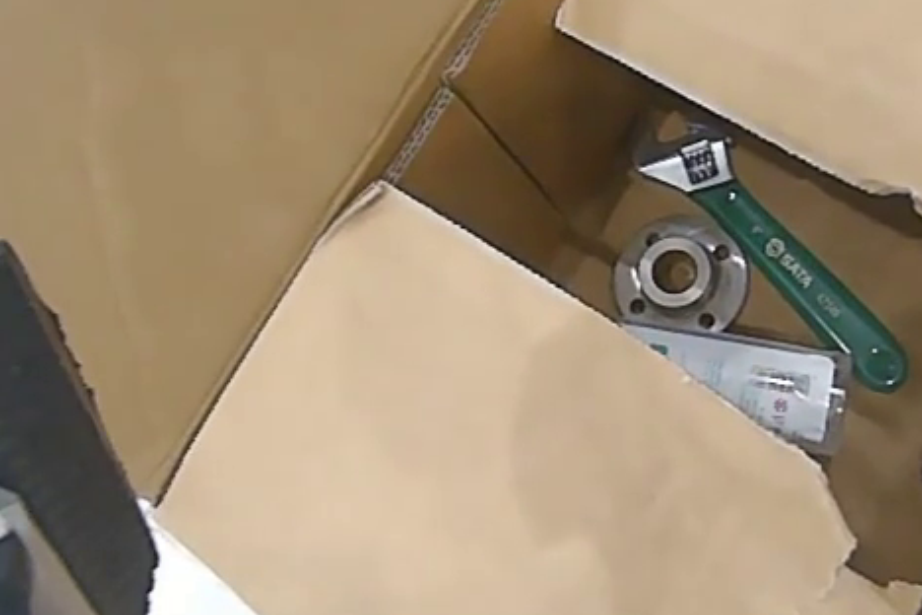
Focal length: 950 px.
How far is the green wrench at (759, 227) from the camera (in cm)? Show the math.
True size ≈ 14.4 cm
Endpoints: (655, 127), (907, 368)
Size in pixels = √((907 − 655)² + (368 − 127)²) = 349 px
Distance = focal length × true size / size in pixels = 950 × 14.4 / 349 = 39.2 cm
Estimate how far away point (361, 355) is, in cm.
26.2
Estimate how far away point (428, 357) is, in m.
0.256
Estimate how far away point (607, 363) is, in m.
0.240
